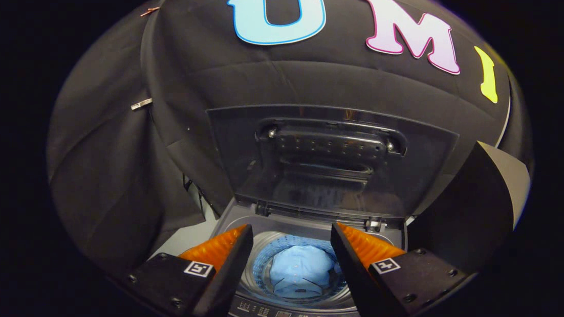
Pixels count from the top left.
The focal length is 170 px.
Of pixel (227, 210) and the lid at pixel (328, 160), the more distant from the viewpoint is pixel (227, 210).
In the comparison between pixel (310, 99) and pixel (282, 208), the closer to the camera is pixel (282, 208).
Looking through the camera, pixel (303, 212) is about 29.1 centimeters away.
Seen from the camera, pixel (340, 150) lies at a depth of 20.5 centimeters.
